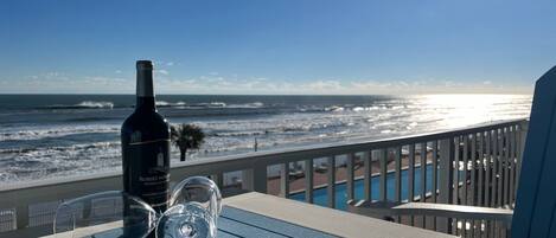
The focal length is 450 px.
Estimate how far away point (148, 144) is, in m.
0.696
